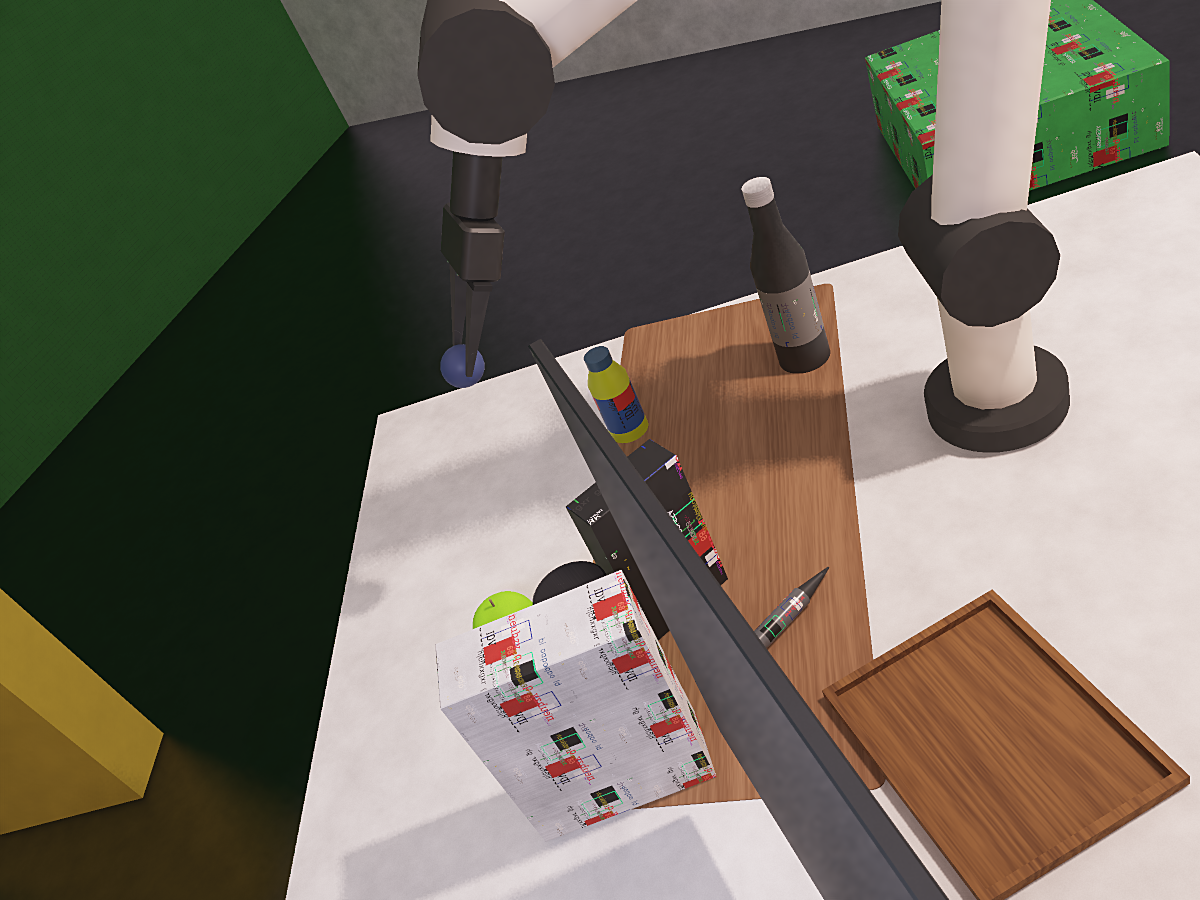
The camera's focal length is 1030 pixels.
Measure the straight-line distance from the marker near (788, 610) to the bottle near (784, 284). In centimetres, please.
The direct distance between the marker near (788, 610) and the bottle near (784, 284) works out to 36.7 centimeters.
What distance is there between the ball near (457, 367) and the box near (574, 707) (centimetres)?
From the ball near (457, 367) to the box near (574, 707) it is 32.6 centimeters.
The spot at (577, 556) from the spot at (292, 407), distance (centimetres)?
distance from the spot at (577, 556) to the spot at (292, 407) is roughly 215.7 centimeters
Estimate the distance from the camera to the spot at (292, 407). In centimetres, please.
The range from the camera to the spot at (292, 407) is 305.3 centimeters.
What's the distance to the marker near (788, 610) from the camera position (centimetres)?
The distance between the lens and the marker near (788, 610) is 92.9 centimeters.
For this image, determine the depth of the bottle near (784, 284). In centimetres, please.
The distance from the camera to the bottle near (784, 284) is 110.5 centimeters.
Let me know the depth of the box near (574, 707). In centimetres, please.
In camera coordinates, the box near (574, 707) has a depth of 76.5 centimeters.
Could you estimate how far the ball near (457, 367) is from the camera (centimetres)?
The distance between the lens and the ball near (457, 367) is 92.2 centimeters.
